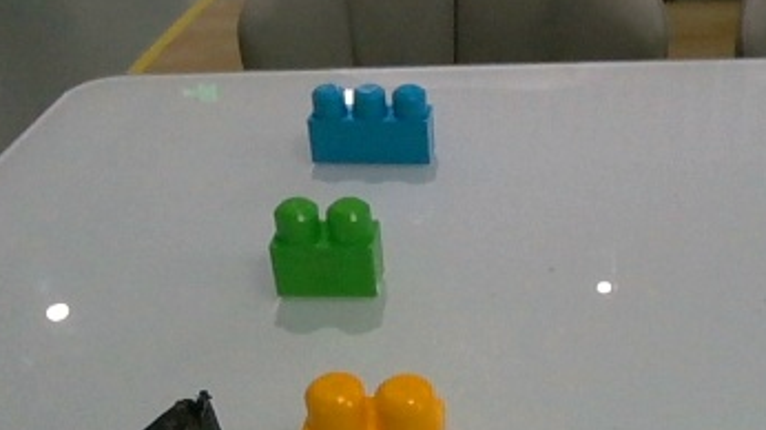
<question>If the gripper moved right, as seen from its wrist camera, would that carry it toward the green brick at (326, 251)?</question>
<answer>no</answer>
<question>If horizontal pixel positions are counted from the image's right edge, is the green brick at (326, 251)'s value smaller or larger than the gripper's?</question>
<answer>larger</answer>
